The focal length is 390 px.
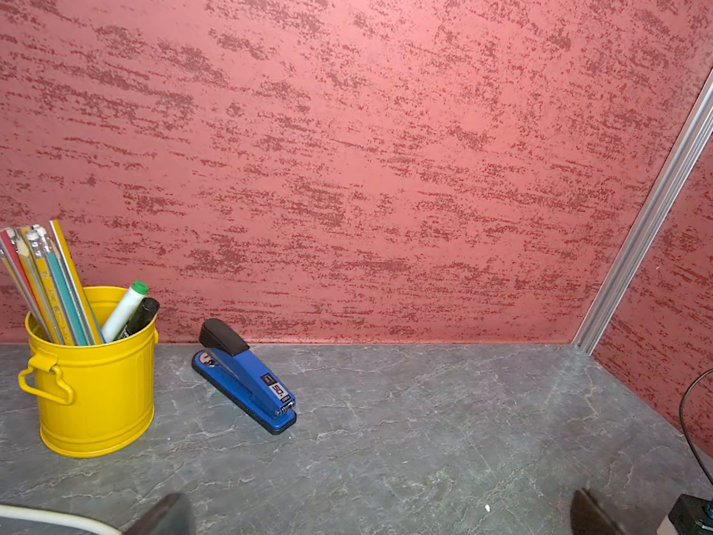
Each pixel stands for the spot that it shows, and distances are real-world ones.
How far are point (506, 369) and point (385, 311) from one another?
23.5cm

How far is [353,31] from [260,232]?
24.8 centimetres

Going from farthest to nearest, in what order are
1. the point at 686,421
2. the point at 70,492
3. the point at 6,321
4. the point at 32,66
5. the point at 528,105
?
the point at 686,421, the point at 528,105, the point at 6,321, the point at 32,66, the point at 70,492

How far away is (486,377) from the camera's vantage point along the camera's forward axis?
613 millimetres

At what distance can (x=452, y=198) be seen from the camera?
22.93 inches

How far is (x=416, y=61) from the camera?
0.485 meters

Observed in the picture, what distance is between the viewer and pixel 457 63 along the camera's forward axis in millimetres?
501

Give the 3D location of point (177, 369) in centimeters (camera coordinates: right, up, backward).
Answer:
(-21.6, -11.7, -47.9)

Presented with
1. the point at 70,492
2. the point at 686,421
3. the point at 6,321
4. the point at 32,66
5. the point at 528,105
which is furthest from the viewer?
the point at 686,421

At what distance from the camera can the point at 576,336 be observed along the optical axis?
2.732 feet

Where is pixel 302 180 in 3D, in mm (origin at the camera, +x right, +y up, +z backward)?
(-67, 102, -504)

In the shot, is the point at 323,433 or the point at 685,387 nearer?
the point at 323,433

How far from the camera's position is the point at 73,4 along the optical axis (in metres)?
0.378

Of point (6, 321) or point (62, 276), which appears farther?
point (6, 321)

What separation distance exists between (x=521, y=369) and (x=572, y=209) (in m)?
0.282

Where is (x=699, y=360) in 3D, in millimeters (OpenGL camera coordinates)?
(611, -156, -642)

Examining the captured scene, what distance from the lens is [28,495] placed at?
318mm

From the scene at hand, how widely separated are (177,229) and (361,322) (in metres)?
0.295

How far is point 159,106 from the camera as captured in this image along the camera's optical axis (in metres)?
0.429

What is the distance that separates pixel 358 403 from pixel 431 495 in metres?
0.141

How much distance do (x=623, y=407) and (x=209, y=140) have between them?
74.3cm

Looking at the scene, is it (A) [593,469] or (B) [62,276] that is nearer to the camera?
(B) [62,276]

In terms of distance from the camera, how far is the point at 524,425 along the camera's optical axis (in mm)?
530
